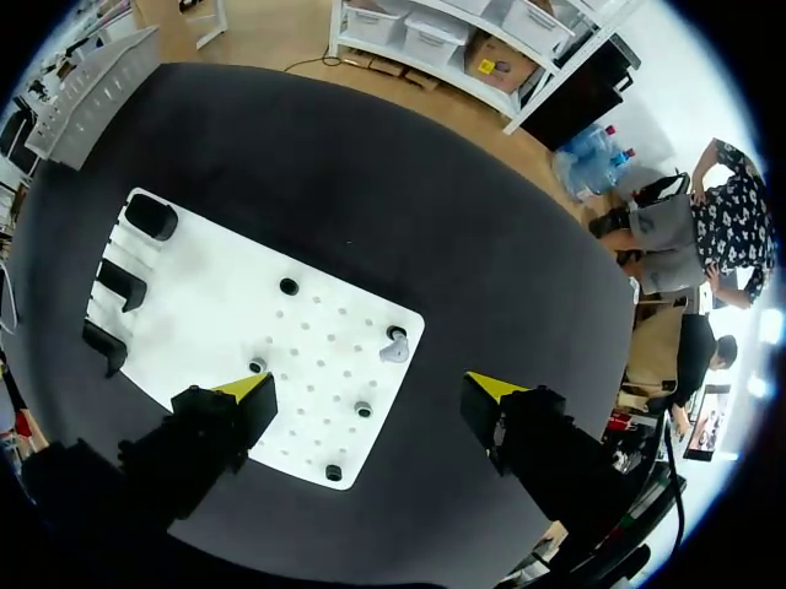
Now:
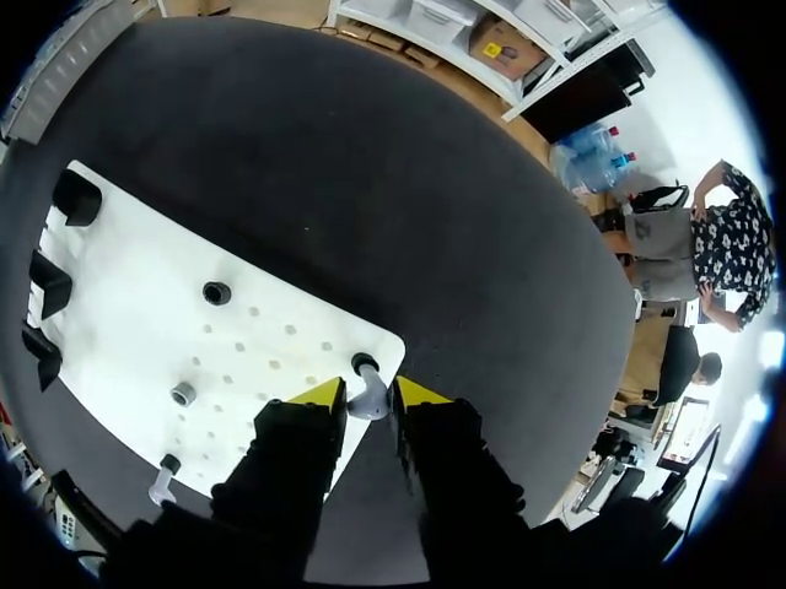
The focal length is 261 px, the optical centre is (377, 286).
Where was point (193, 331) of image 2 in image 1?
[268, 317]
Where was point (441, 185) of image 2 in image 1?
[443, 205]
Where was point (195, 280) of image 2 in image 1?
[270, 278]
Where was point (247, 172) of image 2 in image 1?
[302, 202]
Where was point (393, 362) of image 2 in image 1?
[416, 332]
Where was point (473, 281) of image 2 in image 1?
[472, 273]
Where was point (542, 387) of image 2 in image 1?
[542, 360]
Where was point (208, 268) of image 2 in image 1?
[280, 270]
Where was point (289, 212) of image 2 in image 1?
[336, 230]
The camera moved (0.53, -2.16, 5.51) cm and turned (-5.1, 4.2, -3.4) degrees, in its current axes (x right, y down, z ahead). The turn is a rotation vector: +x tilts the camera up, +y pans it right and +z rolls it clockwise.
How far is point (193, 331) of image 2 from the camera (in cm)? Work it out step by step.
Same point in image 1: (268, 317)
Lens distortion: too large to triangulate
Depth ≈ 10.7 cm
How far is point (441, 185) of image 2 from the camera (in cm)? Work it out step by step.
Same point in image 1: (443, 205)
Lens distortion: too large to triangulate
Depth ≈ 14.9 cm
